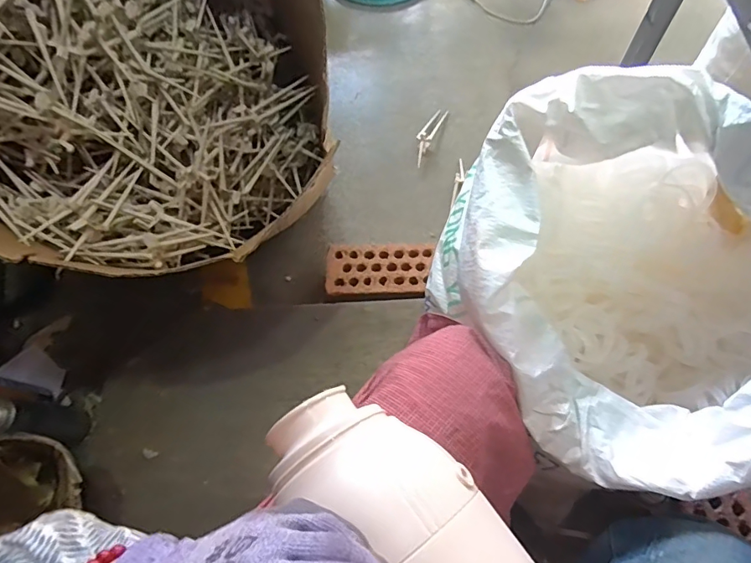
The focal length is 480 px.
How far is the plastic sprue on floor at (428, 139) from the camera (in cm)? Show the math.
Edges: (448, 110), (417, 167)
True size ≈ 15.8 cm
Size in the image = sqrt((448 - 417)^2 + (167 - 110)^2) = 65 px
Depth = focal length * true size / size in the image = 480 * 15.8 / 65 = 116.7 cm
